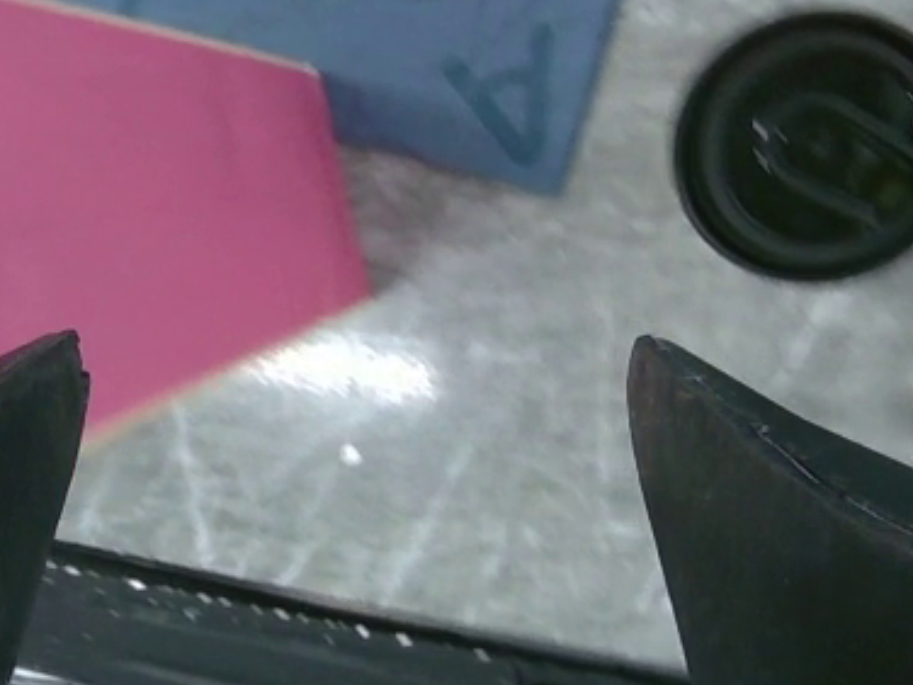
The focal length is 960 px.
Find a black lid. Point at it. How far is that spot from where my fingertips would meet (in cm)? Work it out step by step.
Where the fingertips would meet: at (350, 361), depth ≈ 14.9 cm
Black lid: at (821, 127), depth ≈ 29.3 cm
Ahead = object depth − fingertip depth = 29.3 − 14.9 = 14.4 cm
Right of the fingertips ≈ 14.0 cm
Down from the fingertips ≈ -5.4 cm
Straight-line distance = √(ahead² + right² + down²) = √(14.4² + 14.0² + (-5.4)²) = 20.8 cm
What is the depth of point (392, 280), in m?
0.440
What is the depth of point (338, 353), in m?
0.451
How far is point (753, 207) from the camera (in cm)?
30.1
